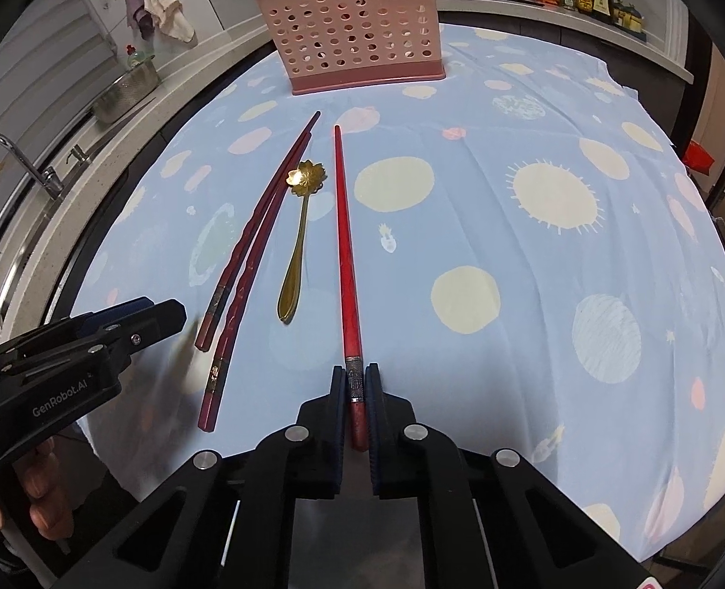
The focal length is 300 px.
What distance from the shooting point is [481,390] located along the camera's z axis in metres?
0.113

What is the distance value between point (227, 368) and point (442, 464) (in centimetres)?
11.9

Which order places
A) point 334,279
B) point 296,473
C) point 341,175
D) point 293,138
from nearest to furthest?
point 296,473, point 334,279, point 341,175, point 293,138

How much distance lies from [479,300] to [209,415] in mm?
146

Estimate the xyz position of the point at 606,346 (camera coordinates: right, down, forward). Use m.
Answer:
(0.118, 0.024, 0.106)

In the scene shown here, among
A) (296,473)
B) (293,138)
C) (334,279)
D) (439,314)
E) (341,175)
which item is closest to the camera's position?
(296,473)

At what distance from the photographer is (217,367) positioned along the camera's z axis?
14.0cm

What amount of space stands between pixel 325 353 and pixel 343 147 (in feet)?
0.533

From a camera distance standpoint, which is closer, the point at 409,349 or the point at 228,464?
the point at 228,464

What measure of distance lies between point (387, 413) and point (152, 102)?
2.210 ft

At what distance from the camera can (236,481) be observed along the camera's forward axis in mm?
63

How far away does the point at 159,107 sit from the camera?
34.3 cm

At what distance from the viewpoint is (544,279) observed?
0.129 m

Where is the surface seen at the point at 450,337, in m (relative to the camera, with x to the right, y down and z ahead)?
(0.039, 0.019, 0.127)

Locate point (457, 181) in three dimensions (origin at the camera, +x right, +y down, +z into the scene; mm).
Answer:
(60, -72, 172)

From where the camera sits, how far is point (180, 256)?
0.641 ft

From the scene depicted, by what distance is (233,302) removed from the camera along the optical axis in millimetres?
158

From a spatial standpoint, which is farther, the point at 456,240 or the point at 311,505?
the point at 456,240

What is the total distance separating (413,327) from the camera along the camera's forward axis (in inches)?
5.24

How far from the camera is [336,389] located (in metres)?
0.104

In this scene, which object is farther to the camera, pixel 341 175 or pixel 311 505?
pixel 341 175

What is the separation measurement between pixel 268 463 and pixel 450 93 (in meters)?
0.313

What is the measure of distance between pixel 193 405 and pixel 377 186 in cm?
17.2
